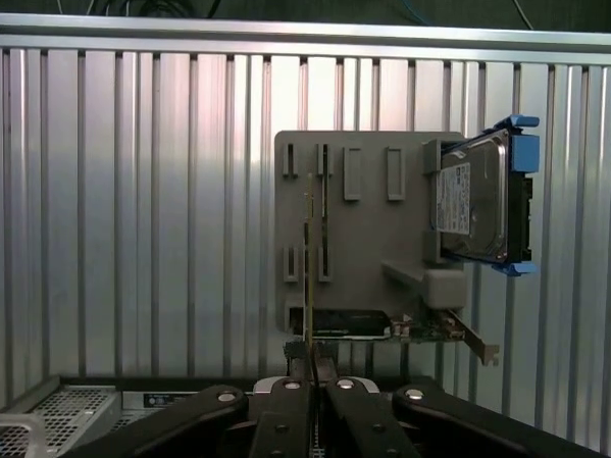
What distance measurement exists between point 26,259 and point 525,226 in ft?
1.58

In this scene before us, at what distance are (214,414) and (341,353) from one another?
1.226 feet

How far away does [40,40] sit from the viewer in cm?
41.8

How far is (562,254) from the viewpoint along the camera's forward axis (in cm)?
46.0

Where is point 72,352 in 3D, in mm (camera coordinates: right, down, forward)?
(-253, 134, 427)

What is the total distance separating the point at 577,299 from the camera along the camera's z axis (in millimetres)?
463

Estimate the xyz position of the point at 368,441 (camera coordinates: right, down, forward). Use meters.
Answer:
(0.012, 0.042, 0.079)

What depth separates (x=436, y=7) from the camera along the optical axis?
1290 mm

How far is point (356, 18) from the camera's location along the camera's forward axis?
127.1cm

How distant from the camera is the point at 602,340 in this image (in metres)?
0.47

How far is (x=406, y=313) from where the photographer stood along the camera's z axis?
0.44 meters

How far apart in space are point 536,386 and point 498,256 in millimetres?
252

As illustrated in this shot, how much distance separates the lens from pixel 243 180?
17.14 inches

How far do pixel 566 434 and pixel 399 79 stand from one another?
17.74 inches

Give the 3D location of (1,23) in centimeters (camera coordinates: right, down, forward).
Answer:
(-32.4, -21.9, 41.7)

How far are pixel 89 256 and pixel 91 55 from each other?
216 mm

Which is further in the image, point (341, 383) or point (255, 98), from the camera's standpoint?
point (255, 98)

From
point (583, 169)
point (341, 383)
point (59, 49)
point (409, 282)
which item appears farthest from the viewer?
point (583, 169)

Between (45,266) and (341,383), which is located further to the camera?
(45,266)

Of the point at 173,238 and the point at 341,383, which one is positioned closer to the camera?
the point at 341,383

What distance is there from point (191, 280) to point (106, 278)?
9.2 centimetres

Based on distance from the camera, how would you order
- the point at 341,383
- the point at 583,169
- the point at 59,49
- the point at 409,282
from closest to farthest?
the point at 341,383 < the point at 409,282 < the point at 59,49 < the point at 583,169

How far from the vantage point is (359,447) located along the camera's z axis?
77 mm
